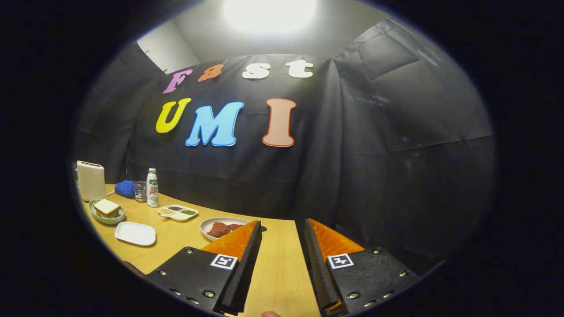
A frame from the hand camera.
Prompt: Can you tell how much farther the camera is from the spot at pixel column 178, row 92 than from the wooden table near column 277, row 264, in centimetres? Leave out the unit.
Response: 52.0

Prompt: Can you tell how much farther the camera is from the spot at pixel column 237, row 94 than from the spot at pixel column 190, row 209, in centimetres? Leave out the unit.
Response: 23.4

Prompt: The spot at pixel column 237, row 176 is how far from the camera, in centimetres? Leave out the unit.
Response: 67.5

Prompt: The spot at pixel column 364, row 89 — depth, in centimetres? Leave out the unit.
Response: 67.4

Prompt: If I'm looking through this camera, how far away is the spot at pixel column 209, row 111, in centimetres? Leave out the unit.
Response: 72.3

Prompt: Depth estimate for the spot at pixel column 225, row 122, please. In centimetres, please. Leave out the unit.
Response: 70.3

